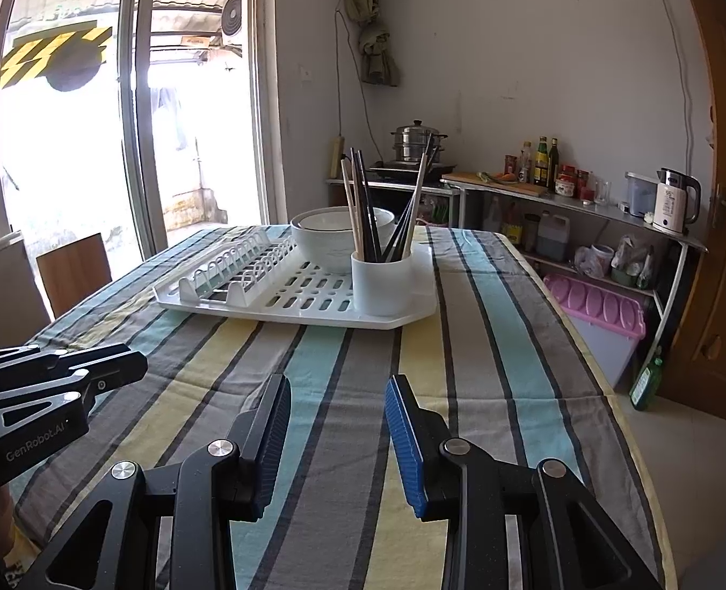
1. How far away does point (539, 84) sit from the point where this was shot? A rough figure will do. Tell me briefly.
Roughly 49 inches from the viewpoint.
2. Of point (125, 118) and point (413, 553), which sits deeper in the scene? Tell me briefly.
The more distant is point (125, 118).
3. What depth does the camera see point (187, 140) at? A rough figure will do. Tell me briefly.
I'd say 101 inches.
4. Tell me the distance between the camera and point (594, 405). A rough figure will do. Tell me briefly.
Close to 9 inches.
5. What's the distance to point (389, 103) from the camera position? A rough figure will do. Tell me briefly.
About 70 inches from the camera.
